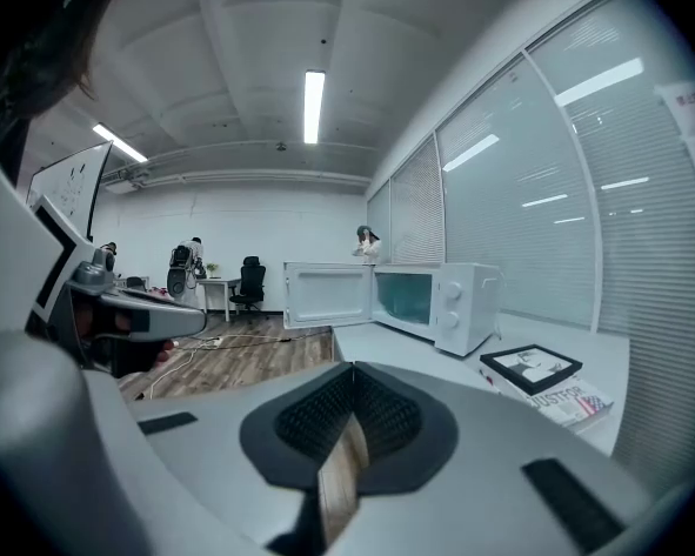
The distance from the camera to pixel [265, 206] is 3.22 m.
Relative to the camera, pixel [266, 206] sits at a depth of 3.22 m.
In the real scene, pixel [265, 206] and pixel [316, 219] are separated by 1.08 m, point to point.
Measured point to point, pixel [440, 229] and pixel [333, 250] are 2.31 m apart.
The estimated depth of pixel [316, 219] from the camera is 3.39 m.
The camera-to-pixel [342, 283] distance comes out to 0.71 m.
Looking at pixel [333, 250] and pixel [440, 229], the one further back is pixel [333, 250].
